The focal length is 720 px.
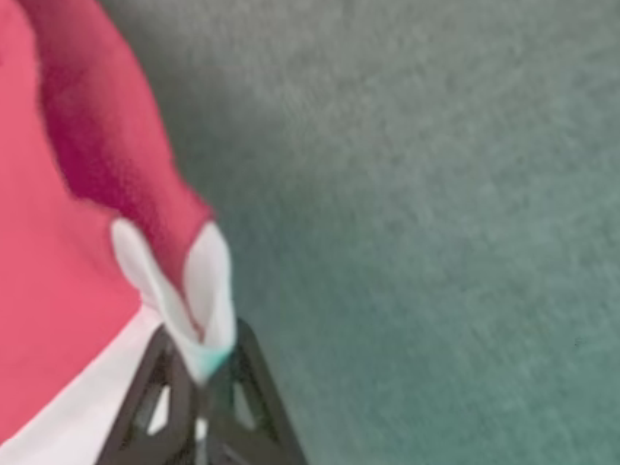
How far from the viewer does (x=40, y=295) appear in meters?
0.144

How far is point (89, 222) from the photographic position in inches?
5.04

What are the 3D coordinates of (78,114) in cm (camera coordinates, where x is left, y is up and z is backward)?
(4.5, 2.3, -13.6)

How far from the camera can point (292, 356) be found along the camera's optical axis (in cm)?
14.9

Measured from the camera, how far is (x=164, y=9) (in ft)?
0.513

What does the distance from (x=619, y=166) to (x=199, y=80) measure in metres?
0.081

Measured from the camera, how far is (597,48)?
0.126 m

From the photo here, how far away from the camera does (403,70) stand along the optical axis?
0.138 m

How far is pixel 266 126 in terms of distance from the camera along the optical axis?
14.8cm

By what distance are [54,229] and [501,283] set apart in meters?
0.084

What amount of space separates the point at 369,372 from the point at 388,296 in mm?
15

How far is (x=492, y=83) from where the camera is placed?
13.2cm

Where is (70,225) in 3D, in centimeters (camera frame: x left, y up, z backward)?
(4.5, 0.1, -13.3)

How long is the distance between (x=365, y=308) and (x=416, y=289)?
10mm

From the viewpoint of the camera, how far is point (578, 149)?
0.128 m

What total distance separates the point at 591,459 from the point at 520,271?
33mm

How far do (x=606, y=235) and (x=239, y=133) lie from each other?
2.73 inches

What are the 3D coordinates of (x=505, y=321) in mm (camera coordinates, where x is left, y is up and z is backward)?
(-33, -15, -134)
